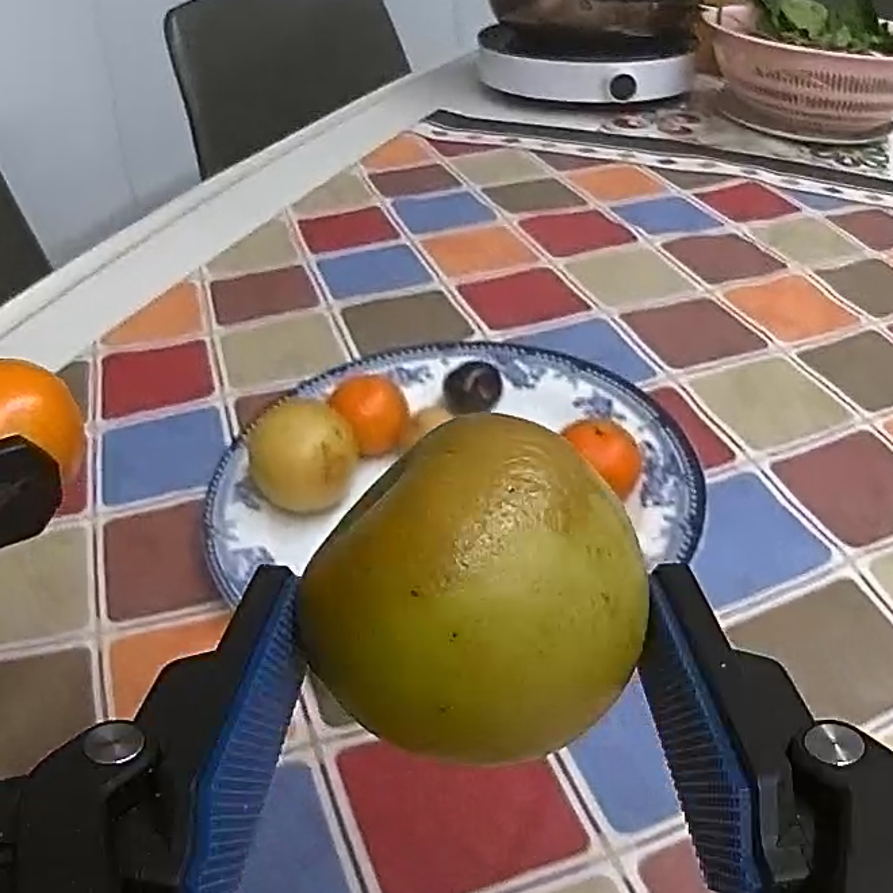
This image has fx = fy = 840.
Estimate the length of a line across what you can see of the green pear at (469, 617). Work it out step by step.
Real span ≈ 4.5 cm
Edges: (363, 724), (604, 483)
Span in pixels = √((604 - 363)² + (724 - 483)²) = 341 px
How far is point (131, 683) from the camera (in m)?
0.288
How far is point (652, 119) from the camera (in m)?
0.832
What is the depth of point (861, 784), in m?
0.067
